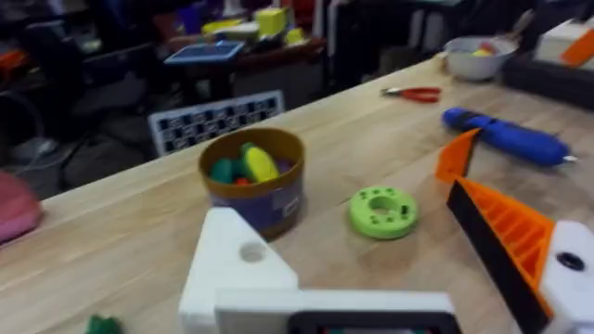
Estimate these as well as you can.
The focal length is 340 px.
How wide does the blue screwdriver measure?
0.048 meters wide.

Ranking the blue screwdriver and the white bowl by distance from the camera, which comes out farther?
The white bowl lies farther out.

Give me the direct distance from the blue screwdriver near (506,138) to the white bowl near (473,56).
Best guess: 0.310 meters.

